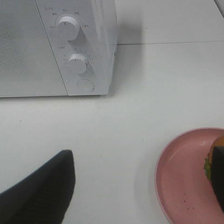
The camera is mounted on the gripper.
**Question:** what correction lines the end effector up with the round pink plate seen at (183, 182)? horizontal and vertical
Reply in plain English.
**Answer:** Just 0.073 m right and 0.183 m down.

